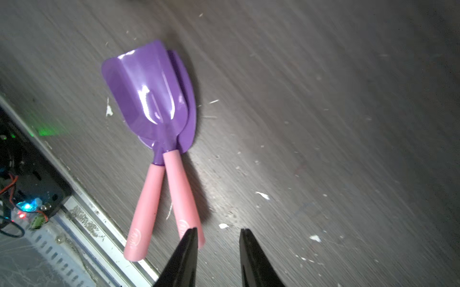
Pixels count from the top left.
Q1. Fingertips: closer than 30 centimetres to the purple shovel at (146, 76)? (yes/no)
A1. Yes

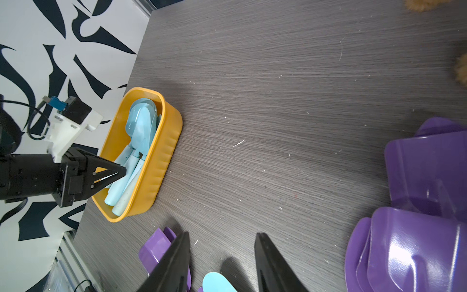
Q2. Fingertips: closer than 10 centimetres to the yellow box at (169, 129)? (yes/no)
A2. No

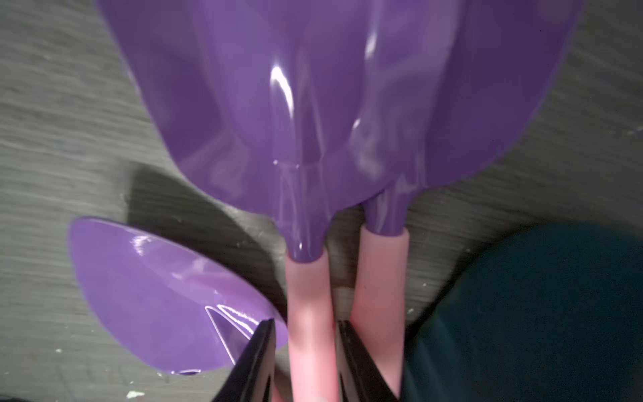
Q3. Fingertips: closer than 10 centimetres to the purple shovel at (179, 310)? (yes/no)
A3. Yes

